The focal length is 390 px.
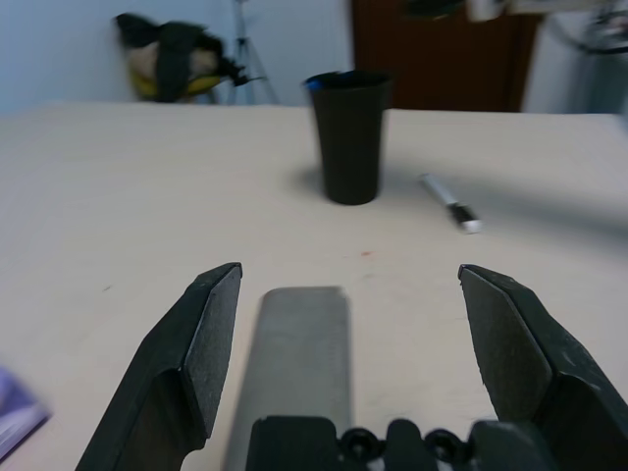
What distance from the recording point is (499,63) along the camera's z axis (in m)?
1.692

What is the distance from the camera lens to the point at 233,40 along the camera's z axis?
2.129 metres

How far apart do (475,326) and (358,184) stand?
27.6cm

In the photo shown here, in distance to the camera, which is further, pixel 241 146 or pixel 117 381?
pixel 241 146

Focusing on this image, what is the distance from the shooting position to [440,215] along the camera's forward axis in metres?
0.358

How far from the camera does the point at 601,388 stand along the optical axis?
0.234 feet

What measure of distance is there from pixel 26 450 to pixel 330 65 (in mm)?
2192

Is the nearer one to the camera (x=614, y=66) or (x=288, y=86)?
(x=614, y=66)

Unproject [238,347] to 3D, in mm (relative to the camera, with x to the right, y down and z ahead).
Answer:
(-48, 71, 245)

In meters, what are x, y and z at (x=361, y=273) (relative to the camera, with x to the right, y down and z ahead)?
(0.037, 0.029, 0.300)

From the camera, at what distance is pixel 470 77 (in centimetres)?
176.9

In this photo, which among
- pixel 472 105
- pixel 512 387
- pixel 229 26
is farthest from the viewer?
pixel 229 26

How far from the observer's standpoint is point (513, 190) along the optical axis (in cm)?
38.3

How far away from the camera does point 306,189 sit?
1.408 ft

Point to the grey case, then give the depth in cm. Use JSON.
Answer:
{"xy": [300, 364], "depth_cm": 20.1}

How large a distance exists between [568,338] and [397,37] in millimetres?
1993

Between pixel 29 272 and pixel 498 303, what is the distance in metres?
0.386

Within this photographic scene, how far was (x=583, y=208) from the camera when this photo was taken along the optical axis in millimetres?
344
